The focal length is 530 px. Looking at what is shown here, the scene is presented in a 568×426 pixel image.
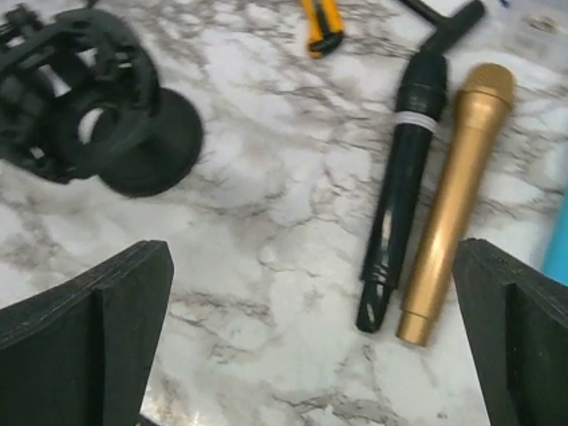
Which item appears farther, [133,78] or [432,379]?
[432,379]

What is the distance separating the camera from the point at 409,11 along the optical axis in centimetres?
49.1

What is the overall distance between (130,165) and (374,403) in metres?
0.291

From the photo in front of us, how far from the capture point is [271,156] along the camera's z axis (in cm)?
47.5

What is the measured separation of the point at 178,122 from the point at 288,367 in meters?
0.239

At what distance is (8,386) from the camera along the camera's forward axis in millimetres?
81

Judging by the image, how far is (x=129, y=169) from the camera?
487 mm

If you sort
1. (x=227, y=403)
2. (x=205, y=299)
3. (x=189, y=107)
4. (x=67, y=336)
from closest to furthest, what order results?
(x=67, y=336), (x=227, y=403), (x=205, y=299), (x=189, y=107)

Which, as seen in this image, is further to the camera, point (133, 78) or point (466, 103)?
point (466, 103)

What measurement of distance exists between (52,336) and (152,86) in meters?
0.243

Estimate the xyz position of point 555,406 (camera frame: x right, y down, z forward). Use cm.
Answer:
(4.4, 3.2, 8.3)

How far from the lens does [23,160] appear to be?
321 millimetres

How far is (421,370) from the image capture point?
1.291 feet

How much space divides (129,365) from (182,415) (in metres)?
0.327

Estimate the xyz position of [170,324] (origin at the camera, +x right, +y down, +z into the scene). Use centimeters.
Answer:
(-9.2, 9.2, 44.8)

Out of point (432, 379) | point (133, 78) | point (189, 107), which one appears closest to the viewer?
point (133, 78)

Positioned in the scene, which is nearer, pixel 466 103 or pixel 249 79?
pixel 466 103

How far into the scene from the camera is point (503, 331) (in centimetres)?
10.7

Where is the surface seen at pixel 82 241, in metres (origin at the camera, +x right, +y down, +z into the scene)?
(-0.180, 0.025, 0.490)

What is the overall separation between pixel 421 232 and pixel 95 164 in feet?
0.817

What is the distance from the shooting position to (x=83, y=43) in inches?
12.26

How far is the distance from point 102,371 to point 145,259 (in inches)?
1.22

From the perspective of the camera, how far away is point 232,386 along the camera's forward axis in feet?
1.384
